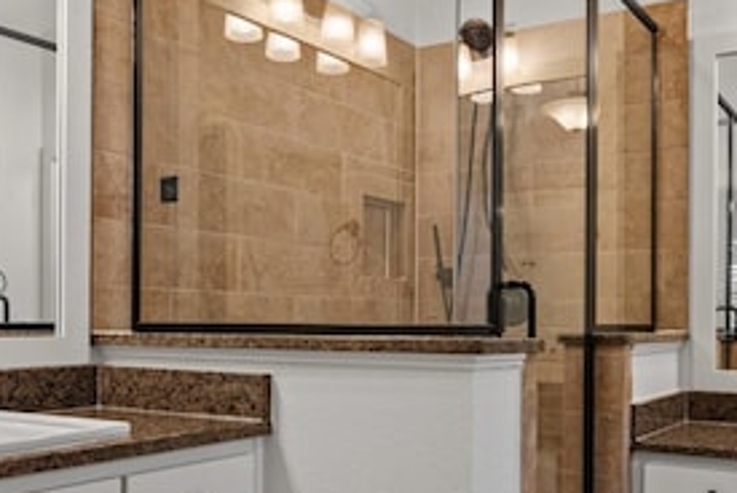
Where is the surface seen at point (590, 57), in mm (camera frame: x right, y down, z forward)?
(639, -533, 2493)

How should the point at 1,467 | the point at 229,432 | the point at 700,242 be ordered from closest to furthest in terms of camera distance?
the point at 1,467 → the point at 229,432 → the point at 700,242

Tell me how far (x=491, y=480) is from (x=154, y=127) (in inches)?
51.5

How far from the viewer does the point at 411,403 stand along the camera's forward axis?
5.26 feet

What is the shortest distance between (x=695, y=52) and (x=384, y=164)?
47.5 inches

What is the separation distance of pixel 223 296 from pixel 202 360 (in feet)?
0.84

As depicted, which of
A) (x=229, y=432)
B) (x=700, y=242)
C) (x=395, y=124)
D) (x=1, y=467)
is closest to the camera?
(x=1, y=467)

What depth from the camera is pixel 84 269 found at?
2205 mm

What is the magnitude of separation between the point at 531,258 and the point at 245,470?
86cm

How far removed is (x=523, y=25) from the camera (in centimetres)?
216

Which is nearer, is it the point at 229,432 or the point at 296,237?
the point at 229,432

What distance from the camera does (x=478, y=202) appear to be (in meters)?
1.94

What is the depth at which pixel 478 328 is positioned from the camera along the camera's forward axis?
1.71m

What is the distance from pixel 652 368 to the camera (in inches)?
97.8

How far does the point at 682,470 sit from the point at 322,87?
4.62 feet

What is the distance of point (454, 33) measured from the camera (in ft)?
6.86

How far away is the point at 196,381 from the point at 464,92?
89 cm

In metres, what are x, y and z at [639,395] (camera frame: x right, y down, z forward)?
(0.76, 0.42, 2.36)

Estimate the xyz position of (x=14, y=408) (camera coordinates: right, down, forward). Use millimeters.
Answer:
(-792, 371, 1995)

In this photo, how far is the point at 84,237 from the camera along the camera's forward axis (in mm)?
2211

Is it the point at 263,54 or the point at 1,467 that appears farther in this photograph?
the point at 263,54

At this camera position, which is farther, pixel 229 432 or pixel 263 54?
pixel 263 54

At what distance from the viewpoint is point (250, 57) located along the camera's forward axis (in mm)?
2404
